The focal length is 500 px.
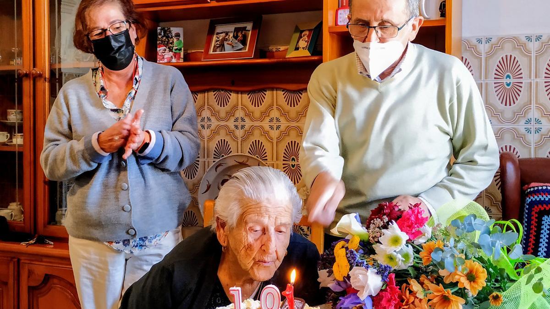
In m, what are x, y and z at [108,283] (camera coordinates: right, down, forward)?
(-0.56, 0.43, 1.70)

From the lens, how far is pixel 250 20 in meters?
2.17

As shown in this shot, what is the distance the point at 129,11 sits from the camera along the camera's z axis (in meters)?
1.80

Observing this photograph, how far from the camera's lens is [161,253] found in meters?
1.72

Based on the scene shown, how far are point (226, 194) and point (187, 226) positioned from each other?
120 centimetres

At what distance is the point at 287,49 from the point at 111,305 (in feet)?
4.08

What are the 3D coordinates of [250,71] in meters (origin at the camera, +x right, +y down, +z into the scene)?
(-0.11, -0.37, 2.27)

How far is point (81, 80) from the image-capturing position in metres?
1.79

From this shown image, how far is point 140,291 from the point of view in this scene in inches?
48.4

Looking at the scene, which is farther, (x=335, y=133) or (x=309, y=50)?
(x=309, y=50)

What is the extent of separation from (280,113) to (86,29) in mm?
885

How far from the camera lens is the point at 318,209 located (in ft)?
3.09

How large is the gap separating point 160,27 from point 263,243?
56.4 inches

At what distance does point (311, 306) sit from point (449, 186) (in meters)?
0.42

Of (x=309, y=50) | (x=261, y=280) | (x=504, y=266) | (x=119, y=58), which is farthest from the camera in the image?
(x=309, y=50)

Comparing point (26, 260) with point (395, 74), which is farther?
point (26, 260)

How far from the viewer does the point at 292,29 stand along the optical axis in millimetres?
2201

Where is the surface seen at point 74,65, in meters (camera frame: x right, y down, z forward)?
(-0.93, -0.42, 2.36)

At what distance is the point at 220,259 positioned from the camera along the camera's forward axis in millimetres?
1248

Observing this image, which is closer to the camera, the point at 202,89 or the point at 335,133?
the point at 335,133

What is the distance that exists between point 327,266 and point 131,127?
3.11ft

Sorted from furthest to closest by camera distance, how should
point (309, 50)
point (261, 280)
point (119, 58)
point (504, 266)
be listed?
1. point (309, 50)
2. point (119, 58)
3. point (261, 280)
4. point (504, 266)

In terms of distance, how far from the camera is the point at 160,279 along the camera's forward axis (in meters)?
1.21
